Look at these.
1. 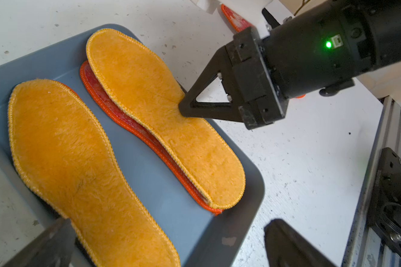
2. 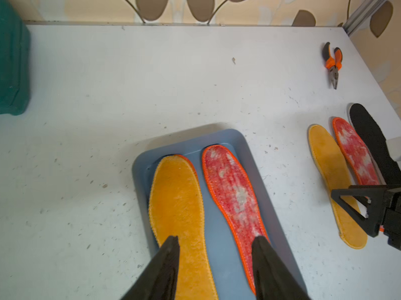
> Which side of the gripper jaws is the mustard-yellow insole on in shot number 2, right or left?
right
